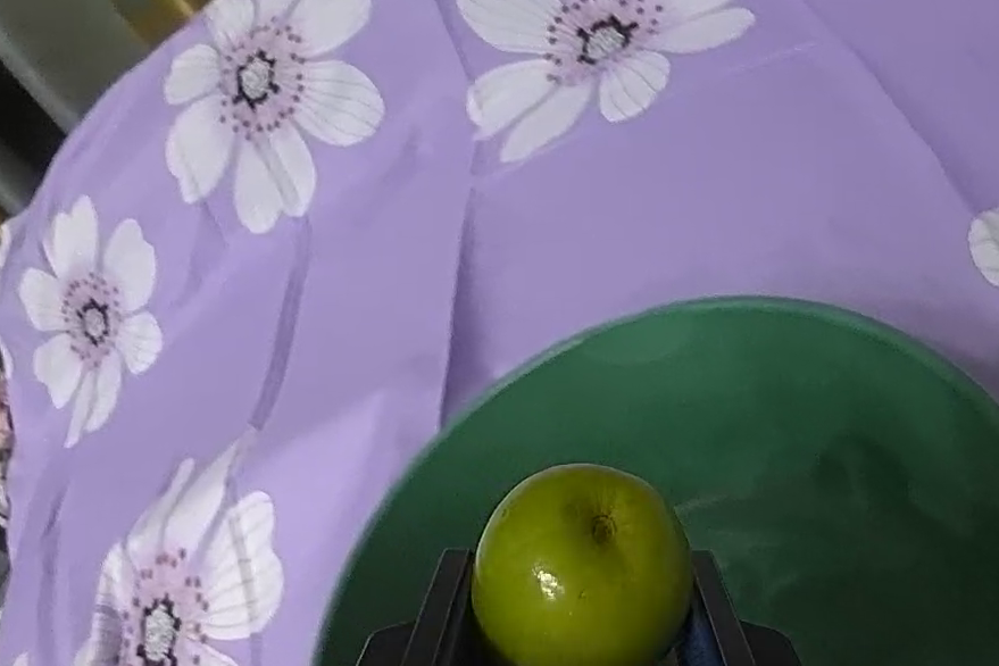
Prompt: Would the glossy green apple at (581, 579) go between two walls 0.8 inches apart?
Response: No

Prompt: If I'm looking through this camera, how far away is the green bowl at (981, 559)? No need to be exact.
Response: 6 inches

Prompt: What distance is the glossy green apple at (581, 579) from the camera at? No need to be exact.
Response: 4 inches

